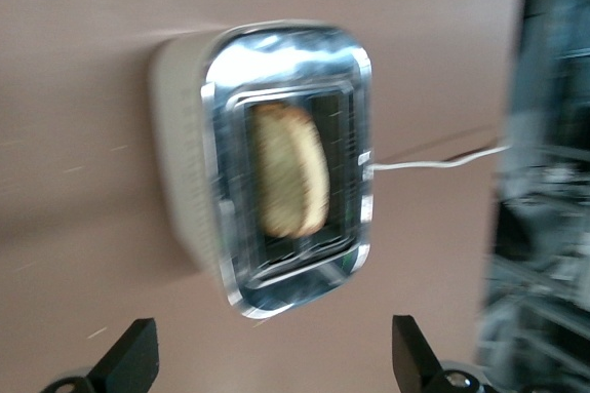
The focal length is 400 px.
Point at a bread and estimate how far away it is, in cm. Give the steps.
Position in the image: (290, 185)
Edges: (287, 104), (295, 238)
Size in pixels = √((295 - 287)² + (238 - 104)²) = 134 px
Actual size ≈ 10.7 cm
Distance from the camera = focal length × actual size / size in pixels = 400 × 10.7 / 134 = 31.9 cm
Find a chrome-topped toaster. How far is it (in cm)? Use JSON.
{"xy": [182, 151], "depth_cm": 35.4}
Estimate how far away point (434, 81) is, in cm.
64.0
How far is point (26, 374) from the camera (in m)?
0.427
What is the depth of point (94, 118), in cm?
39.9
